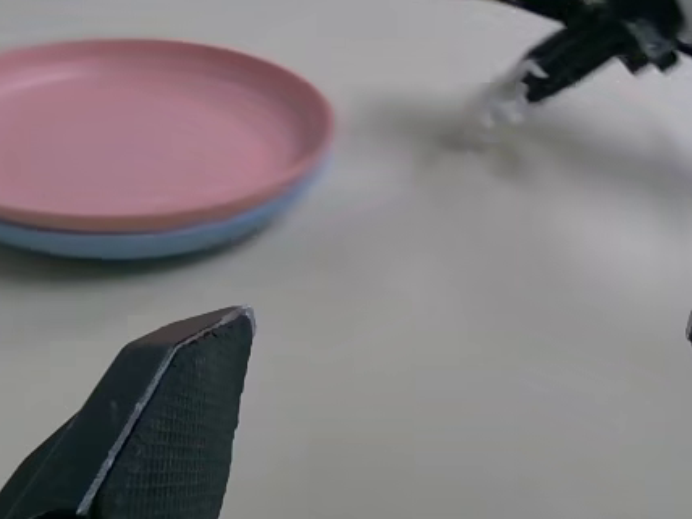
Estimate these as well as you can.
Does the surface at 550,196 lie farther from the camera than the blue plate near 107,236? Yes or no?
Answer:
Yes
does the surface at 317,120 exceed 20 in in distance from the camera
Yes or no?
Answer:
No
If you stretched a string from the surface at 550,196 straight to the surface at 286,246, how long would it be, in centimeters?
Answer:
16.0 cm
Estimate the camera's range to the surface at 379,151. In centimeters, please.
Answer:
37.6 cm
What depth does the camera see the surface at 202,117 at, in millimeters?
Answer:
366 mm
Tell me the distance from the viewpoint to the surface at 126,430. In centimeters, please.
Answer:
6.5 cm
